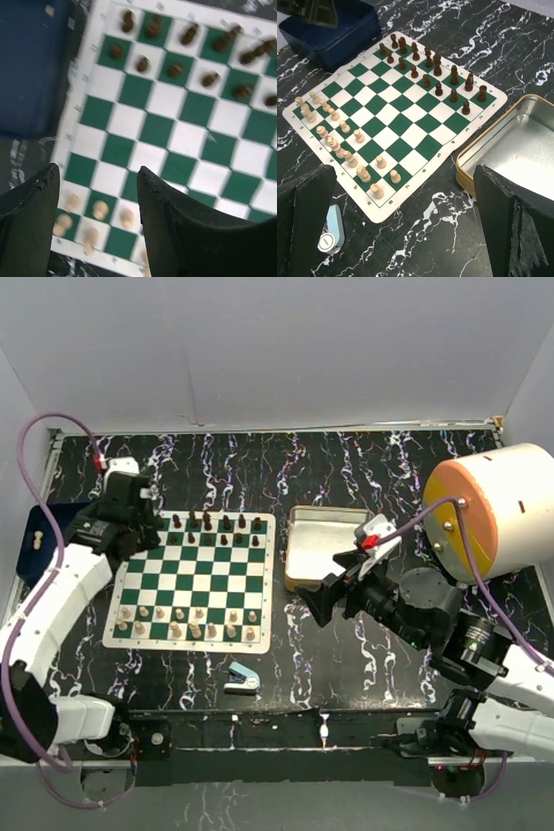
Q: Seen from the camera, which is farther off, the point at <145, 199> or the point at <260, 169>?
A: point at <260, 169>
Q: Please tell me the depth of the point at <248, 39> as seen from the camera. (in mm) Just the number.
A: 296
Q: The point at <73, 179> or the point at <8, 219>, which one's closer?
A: point at <8, 219>
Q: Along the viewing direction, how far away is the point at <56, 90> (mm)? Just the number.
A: 282
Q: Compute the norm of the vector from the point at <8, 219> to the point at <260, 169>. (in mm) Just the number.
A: 297
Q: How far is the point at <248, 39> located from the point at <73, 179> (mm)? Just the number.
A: 258
